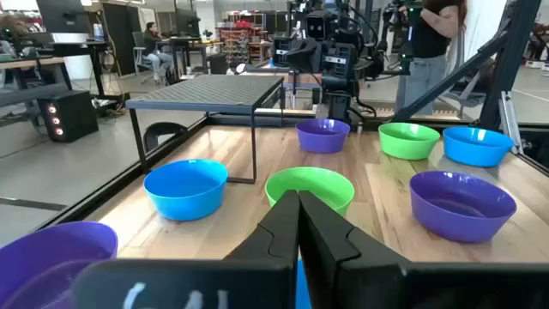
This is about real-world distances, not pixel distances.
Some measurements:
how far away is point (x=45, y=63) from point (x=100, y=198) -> about 374 centimeters
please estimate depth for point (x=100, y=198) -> about 42 centimeters
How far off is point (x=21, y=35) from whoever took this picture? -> about 307 centimeters
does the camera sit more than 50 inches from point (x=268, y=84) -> no
